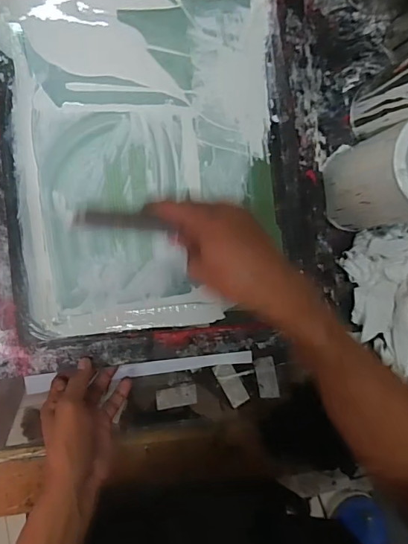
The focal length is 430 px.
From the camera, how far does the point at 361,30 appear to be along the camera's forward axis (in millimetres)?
647

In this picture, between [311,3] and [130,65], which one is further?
[311,3]

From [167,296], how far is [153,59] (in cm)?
29.4

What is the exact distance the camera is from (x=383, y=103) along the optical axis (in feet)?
1.907

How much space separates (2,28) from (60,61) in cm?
7.6

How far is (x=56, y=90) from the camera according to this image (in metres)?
0.498

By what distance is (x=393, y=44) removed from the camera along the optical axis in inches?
25.41

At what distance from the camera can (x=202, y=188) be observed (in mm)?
545

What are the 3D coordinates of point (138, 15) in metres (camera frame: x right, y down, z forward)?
(-0.088, -0.312, 0.540)

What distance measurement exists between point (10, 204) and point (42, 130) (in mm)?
97

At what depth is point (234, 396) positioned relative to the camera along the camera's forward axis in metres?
0.585

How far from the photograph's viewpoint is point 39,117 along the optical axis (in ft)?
1.607

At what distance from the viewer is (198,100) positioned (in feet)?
1.820

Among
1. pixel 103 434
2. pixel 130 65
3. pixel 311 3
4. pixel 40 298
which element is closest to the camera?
pixel 103 434

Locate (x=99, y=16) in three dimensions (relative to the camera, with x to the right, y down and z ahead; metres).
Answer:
(-0.134, -0.306, 0.523)

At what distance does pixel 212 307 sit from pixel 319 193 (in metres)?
0.187

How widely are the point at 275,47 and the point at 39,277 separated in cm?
41.4

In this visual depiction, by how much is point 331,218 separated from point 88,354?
0.373 m

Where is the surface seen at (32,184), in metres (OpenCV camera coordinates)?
(-0.206, -0.101, 0.478)

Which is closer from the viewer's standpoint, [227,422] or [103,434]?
[103,434]

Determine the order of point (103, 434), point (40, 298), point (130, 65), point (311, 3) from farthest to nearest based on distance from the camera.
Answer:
1. point (311, 3)
2. point (130, 65)
3. point (40, 298)
4. point (103, 434)

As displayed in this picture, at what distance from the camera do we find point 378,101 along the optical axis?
594 mm
